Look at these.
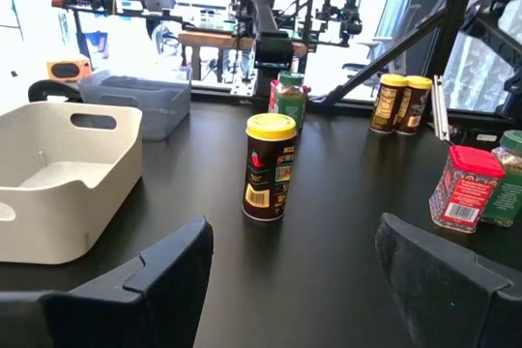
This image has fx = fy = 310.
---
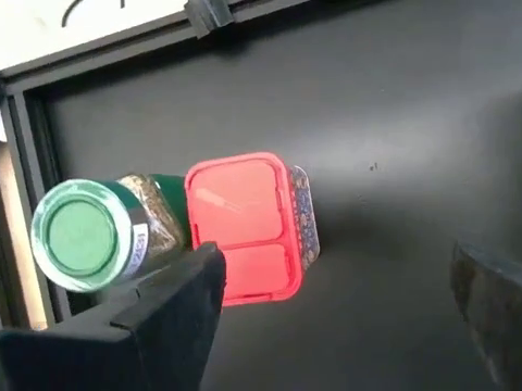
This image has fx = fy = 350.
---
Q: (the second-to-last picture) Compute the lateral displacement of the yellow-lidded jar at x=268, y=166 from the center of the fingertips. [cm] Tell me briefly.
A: Close to 0.8 cm to the left.
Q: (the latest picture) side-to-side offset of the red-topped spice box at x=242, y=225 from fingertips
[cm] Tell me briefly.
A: 3.6 cm to the left, more or less.
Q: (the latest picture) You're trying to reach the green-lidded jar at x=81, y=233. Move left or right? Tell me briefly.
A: Looks like left.
